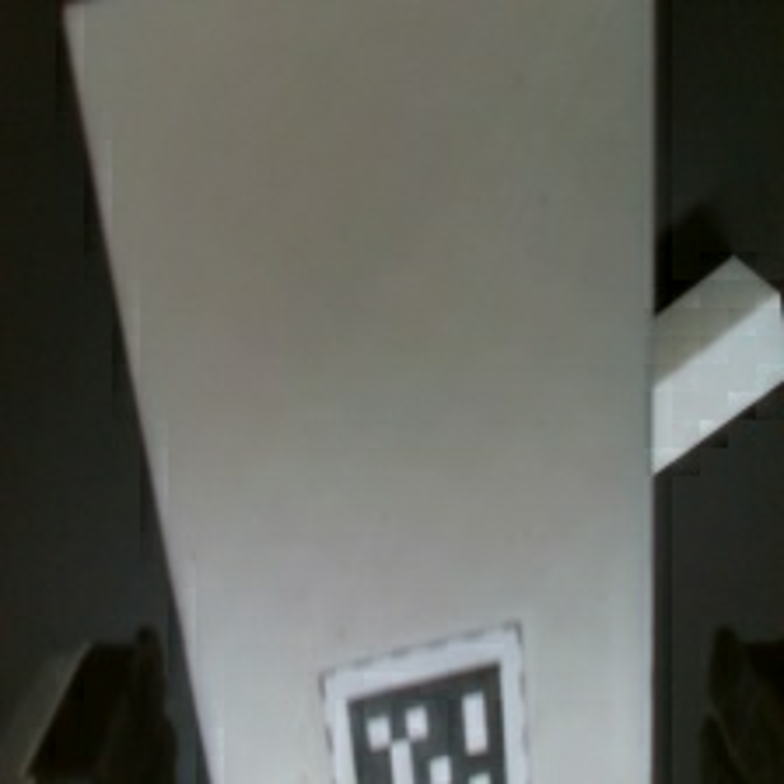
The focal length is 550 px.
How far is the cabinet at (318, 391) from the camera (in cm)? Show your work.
Actual span ≈ 5.7 cm
Endpoints: (138, 391), (645, 391)
Span in the image = 645 − 138 = 507 px
Depth = focal length × actual span / span in the image = 550 × 5.7 / 507 = 6.2 cm
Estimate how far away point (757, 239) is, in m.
0.226
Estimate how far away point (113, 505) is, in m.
0.250
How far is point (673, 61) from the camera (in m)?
0.212
